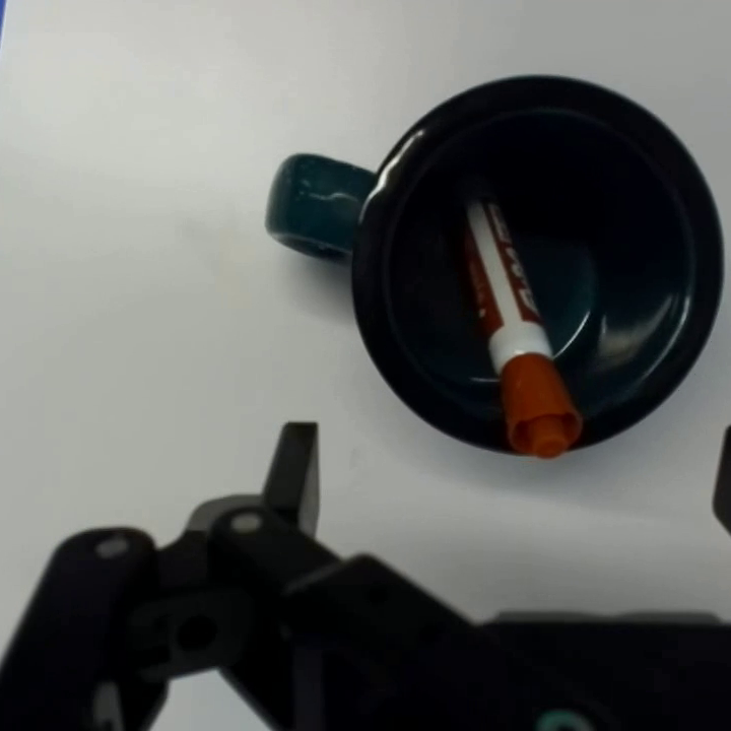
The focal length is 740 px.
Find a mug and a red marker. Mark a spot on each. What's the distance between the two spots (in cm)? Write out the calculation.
Mug: pixel (588, 171), depth ≈ 23.2 cm
Red marker: pixel (543, 419), depth ≈ 18.9 cm
Gap across the image ≈ 7.8 cm
Depth gap = 23.2 - 18.9 = 4.3 cm
Straight-line distance = √(gap across the image² + depth gap²) = √(7.8² + 4.3²) = 8.9 cm
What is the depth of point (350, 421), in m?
0.30
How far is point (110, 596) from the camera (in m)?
0.10
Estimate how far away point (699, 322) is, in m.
0.21
